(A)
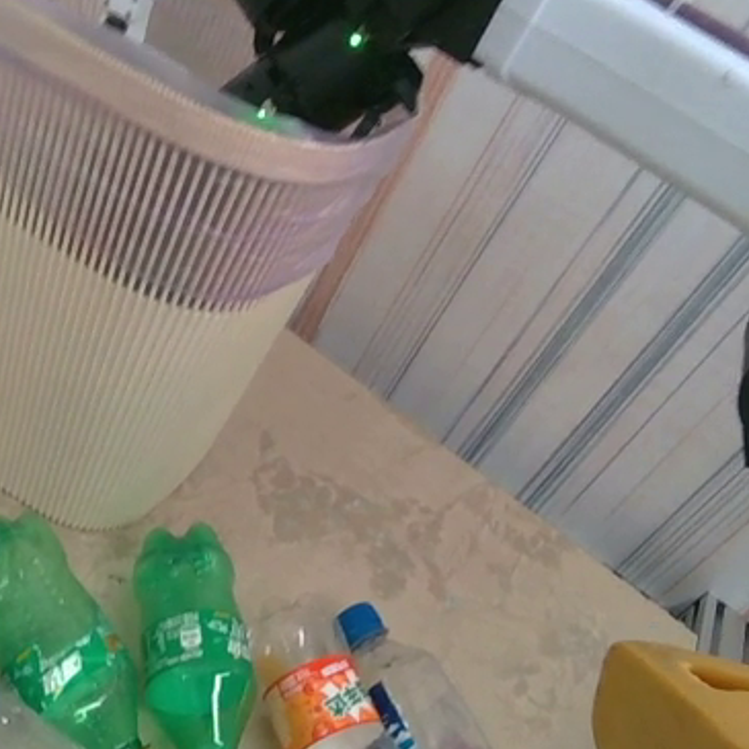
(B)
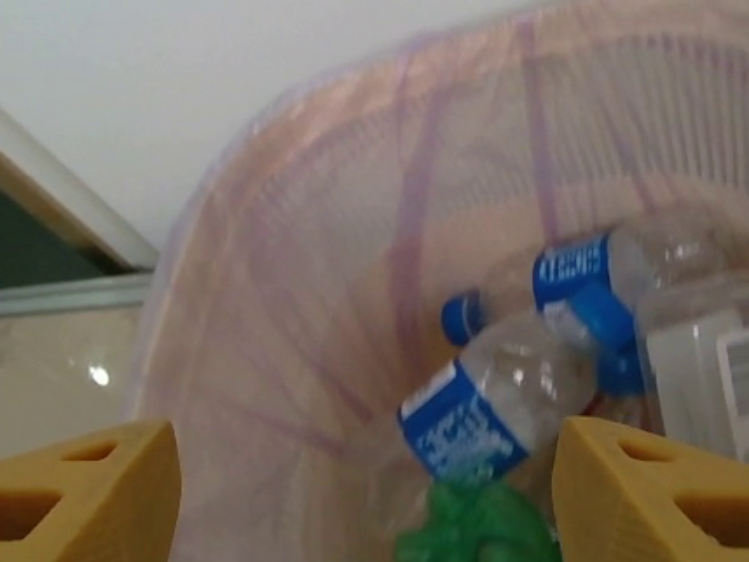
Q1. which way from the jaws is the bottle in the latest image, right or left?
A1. right

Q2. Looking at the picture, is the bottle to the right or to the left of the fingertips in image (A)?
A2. left

